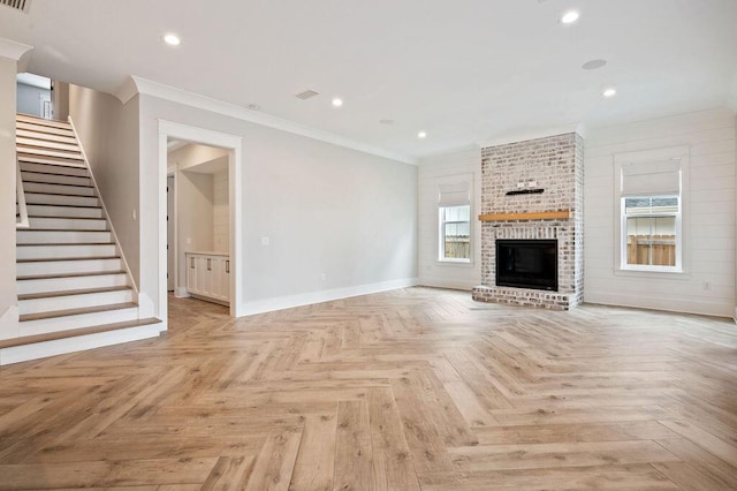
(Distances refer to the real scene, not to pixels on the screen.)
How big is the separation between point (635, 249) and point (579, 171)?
5.00 feet

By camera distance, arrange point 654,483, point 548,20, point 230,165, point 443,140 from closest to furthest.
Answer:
point 654,483 < point 548,20 < point 230,165 < point 443,140

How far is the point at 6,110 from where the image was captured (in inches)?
136

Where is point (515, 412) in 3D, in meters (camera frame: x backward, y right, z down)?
(-2.38, 0.96, 1.09)

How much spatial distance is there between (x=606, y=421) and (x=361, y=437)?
5.02ft

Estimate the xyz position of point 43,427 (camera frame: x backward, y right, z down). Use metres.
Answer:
(-2.19, -1.95, 1.09)

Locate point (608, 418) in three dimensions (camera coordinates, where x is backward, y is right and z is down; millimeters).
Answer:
(-2291, 1509, 1089)

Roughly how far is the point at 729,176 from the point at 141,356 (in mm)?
7598

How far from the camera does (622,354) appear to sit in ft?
11.6

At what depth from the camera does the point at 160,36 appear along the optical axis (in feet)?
10.9

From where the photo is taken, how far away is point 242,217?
5.20 m

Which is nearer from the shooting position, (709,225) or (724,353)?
(724,353)

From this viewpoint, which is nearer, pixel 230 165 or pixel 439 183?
pixel 230 165

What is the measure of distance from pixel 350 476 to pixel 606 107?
18.8 ft

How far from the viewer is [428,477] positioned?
1.73 meters

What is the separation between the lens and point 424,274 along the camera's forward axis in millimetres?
8391

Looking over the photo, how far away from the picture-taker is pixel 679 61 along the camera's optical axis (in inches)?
149

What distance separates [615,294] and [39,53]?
8.13 meters

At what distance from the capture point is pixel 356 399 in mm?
2564

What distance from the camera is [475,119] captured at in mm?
5645

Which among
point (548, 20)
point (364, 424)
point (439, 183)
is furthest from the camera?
point (439, 183)

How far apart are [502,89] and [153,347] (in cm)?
492

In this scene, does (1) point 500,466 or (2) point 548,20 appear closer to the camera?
(1) point 500,466
